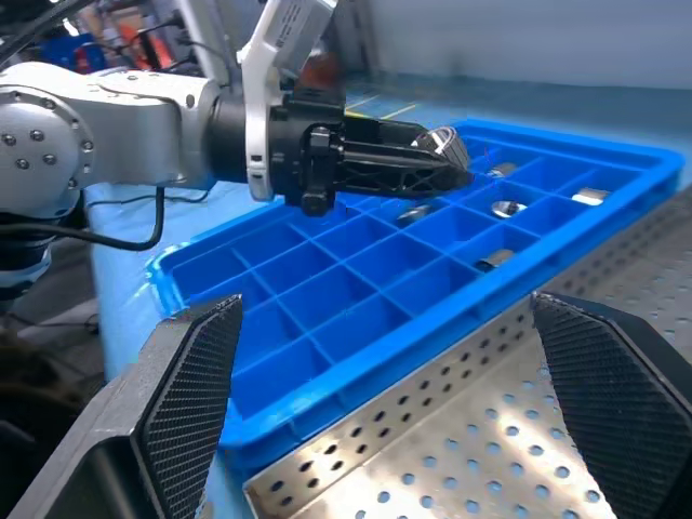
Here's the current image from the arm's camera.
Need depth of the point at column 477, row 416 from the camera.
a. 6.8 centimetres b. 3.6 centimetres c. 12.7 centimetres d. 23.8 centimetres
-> d
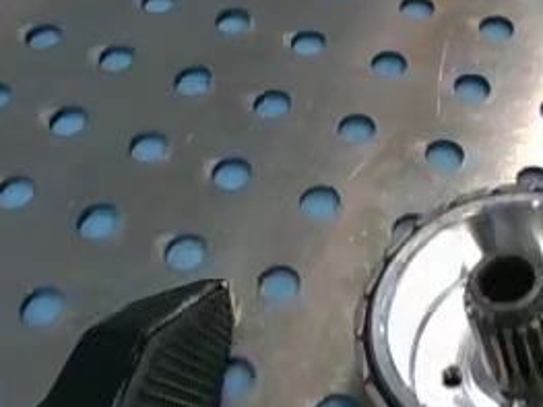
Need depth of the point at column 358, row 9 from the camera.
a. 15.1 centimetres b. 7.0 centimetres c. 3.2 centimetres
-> a
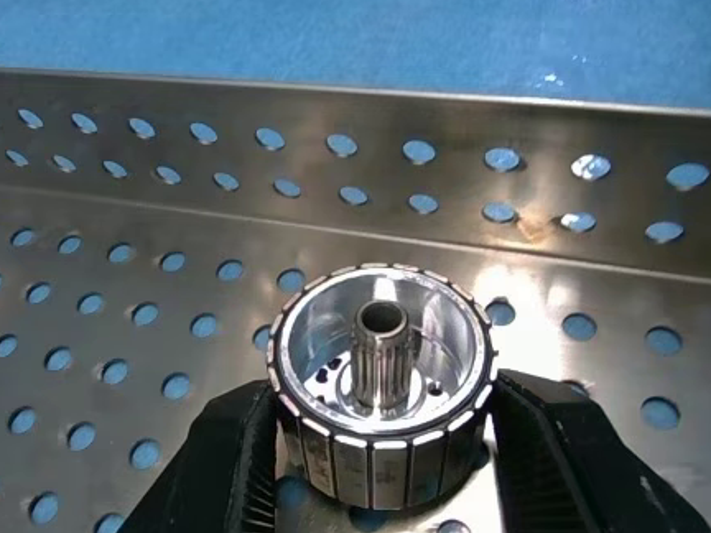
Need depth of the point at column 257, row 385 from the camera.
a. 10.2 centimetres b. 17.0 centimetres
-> a
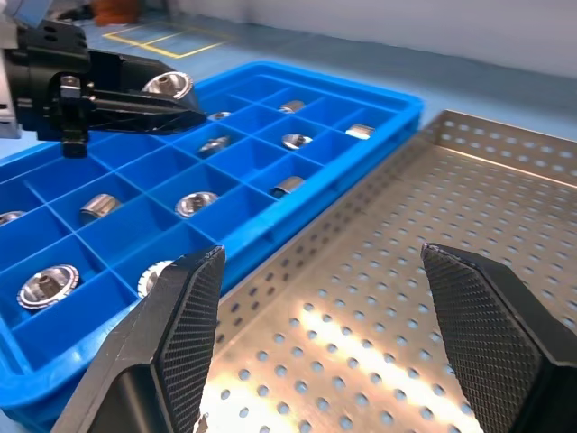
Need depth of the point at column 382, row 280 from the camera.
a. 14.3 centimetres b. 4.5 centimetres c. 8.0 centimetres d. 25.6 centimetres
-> d
